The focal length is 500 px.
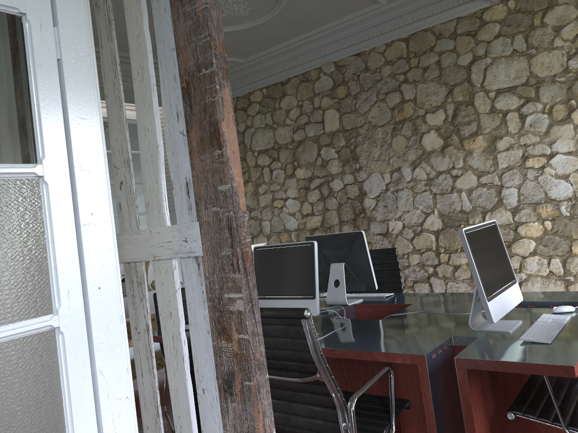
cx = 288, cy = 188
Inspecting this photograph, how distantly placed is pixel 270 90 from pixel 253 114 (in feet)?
1.10

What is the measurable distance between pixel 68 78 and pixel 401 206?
3.33 meters

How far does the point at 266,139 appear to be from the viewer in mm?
5328

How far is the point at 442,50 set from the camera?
410 cm

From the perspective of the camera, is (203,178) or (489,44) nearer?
(203,178)

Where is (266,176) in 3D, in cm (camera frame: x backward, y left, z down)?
(-534, 24, -13)

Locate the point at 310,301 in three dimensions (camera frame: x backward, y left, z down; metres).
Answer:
(-2.81, -0.12, 0.63)

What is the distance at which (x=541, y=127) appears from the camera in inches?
144

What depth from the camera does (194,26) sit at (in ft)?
5.57

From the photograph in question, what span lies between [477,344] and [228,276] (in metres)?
1.15

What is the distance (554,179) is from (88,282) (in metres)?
3.31

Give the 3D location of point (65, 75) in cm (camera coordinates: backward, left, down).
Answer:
(-152, 68, -34)

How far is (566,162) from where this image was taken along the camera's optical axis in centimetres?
356

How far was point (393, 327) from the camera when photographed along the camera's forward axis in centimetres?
257

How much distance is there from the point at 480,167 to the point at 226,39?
7.91 feet

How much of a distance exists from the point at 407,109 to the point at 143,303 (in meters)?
3.05

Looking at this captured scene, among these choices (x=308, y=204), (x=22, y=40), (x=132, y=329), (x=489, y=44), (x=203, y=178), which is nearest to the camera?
(x=22, y=40)

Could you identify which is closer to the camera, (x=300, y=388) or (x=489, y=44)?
(x=300, y=388)

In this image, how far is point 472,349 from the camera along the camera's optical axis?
6.71ft

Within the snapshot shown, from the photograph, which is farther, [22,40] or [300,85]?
[300,85]

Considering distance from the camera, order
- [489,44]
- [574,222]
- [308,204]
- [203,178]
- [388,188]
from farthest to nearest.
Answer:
[308,204] > [388,188] > [489,44] > [574,222] > [203,178]

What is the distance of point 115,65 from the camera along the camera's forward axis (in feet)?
6.60

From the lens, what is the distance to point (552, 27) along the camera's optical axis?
11.8 feet
